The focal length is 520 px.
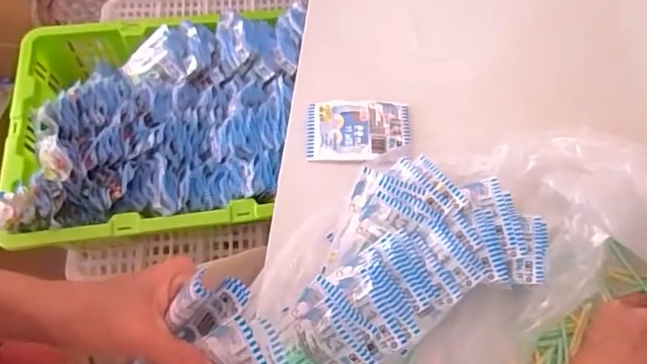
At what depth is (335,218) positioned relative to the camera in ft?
1.63

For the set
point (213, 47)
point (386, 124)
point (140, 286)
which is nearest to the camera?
point (140, 286)

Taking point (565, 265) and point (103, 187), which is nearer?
point (565, 265)

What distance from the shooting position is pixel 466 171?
0.50 m

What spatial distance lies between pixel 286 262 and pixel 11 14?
2.636 feet

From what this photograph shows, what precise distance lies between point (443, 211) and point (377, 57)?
0.60 m

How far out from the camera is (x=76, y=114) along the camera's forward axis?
74.9 centimetres

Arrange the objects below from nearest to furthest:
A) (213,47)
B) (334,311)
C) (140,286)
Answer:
(140,286)
(334,311)
(213,47)

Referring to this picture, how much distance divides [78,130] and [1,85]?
602 millimetres

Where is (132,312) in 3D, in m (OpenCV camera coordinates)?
(-0.120, 0.082, 0.337)

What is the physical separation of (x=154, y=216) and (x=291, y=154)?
267 millimetres

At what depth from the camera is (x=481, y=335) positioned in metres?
0.45

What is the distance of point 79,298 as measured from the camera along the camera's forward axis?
13.52 inches

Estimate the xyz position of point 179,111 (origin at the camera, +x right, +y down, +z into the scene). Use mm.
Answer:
(-214, -106, 780)

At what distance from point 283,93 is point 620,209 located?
0.54m

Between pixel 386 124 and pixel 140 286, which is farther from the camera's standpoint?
pixel 386 124

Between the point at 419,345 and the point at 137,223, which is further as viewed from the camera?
the point at 137,223

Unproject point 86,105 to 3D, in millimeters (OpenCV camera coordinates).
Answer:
(-343, -112, 759)

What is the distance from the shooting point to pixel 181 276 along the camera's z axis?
354 mm

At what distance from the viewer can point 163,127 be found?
0.76 meters

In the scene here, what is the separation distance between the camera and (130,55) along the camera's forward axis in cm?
84.9

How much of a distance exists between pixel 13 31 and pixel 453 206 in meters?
0.94

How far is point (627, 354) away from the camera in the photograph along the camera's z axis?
1.201ft
